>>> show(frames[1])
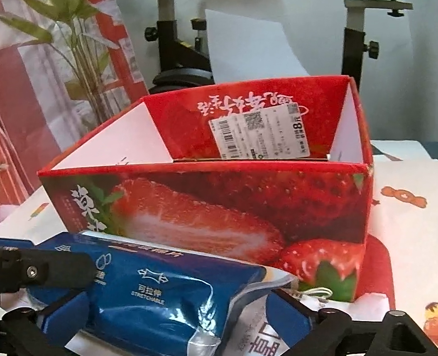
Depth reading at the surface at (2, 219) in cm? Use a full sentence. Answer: The surface at (2, 219) has a depth from the camera of 50.8 cm.
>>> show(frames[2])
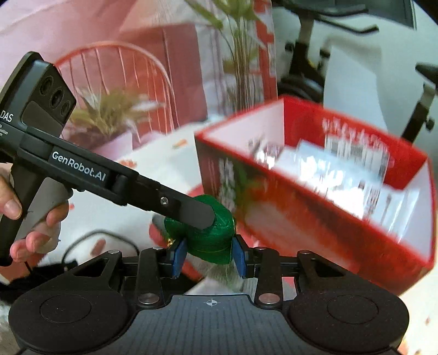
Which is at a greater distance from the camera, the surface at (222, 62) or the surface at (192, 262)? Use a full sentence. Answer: Depth comparison of the surface at (222, 62) and the surface at (192, 262): the farther is the surface at (222, 62).
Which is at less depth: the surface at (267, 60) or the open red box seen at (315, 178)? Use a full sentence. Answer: Comparing the surface at (267, 60) and the open red box seen at (315, 178), the smaller distance from the camera belongs to the open red box seen at (315, 178).
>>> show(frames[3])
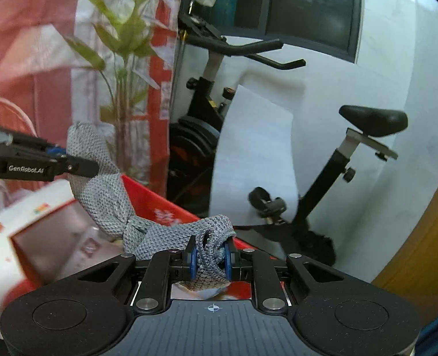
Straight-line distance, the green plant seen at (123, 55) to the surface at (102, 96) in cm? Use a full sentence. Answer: The actual distance between the green plant seen at (123, 55) and the surface at (102, 96) is close to 14.5 cm.
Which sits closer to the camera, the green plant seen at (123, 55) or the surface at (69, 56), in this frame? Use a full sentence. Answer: Of the two, the green plant seen at (123, 55) and the surface at (69, 56), the one nearest the camera is the surface at (69, 56).
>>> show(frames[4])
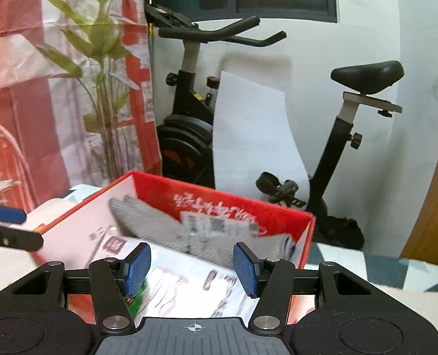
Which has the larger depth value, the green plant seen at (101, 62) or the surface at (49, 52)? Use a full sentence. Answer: As for the green plant seen at (101, 62) and the surface at (49, 52), the farther away is the green plant seen at (101, 62).
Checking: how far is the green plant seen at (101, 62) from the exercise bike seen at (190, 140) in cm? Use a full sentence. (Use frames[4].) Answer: Going straight from the green plant seen at (101, 62) to the exercise bike seen at (190, 140) covers 46.5 cm.
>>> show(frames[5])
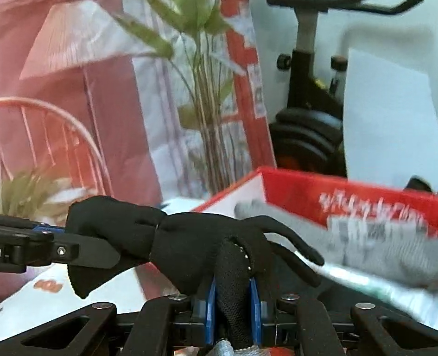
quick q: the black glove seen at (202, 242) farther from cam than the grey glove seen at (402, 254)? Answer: No
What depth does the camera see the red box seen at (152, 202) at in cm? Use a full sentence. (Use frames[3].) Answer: In camera coordinates, the red box seen at (152, 202) has a depth of 32.0 cm.
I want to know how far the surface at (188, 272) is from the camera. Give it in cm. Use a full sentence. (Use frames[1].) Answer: The photo places the surface at (188, 272) at a depth of 13.1 cm.
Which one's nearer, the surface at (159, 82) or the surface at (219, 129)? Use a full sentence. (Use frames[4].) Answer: Of the surface at (219, 129) and the surface at (159, 82), the one nearer the lens is the surface at (219, 129).
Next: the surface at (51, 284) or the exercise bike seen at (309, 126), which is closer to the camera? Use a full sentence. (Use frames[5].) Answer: Comparing how far the surface at (51, 284) and the exercise bike seen at (309, 126) are from the camera, the nearer is the surface at (51, 284).
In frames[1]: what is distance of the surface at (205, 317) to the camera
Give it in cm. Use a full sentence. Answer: The camera is separated from the surface at (205, 317) by 11.7 cm.
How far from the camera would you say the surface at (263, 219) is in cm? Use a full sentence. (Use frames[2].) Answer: The photo places the surface at (263, 219) at a depth of 23.6 cm.
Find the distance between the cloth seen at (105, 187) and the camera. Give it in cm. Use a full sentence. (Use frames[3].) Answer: The z-distance from the camera to the cloth seen at (105, 187) is 20.6 cm.
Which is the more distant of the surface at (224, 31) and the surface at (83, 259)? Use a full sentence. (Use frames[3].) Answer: Between the surface at (224, 31) and the surface at (83, 259), the greater distance from the camera belongs to the surface at (224, 31).
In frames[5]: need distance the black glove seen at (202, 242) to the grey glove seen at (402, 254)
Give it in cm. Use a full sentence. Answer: Between the black glove seen at (202, 242) and the grey glove seen at (402, 254), the distance is 24.0 cm.
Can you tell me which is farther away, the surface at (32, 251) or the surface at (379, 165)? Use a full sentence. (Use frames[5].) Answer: As for the surface at (32, 251) and the surface at (379, 165), the farther away is the surface at (379, 165).
